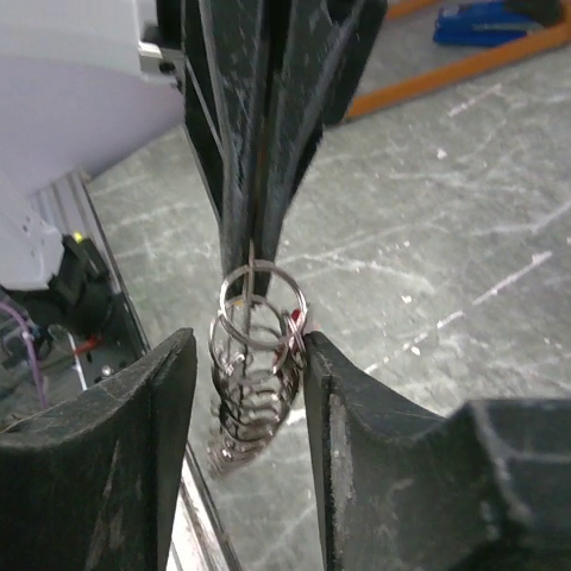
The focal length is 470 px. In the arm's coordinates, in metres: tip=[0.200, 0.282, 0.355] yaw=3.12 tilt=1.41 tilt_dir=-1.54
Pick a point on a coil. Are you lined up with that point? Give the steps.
Coil: at (246, 431)
Going straight down, the gripper lands at: (257, 335)
Error right in the image ≈ -0.003 m
Error up in the image ≈ -0.029 m
Image right, in the arm's axes = (cos(yaw), sin(yaw)) = (cos(3.12), sin(3.12)) = (-1.000, 0.022)
Image up, in the arm's axes = (-sin(yaw), cos(yaw)) = (-0.022, -1.000)
Move = error right · image right + error up · image up = -0.003 · (-1.000, 0.022) + (-0.029) · (-0.022, -1.000) = (0.004, 0.029) m
Target = tip + move = (0.200, 0.282) + (0.004, 0.029) = (0.204, 0.311) m
Length of the move = √(0.004² + 0.029²) = 0.029 m
Lined up (within 0.02 m)? 0.029 ≥ 0.02, so no
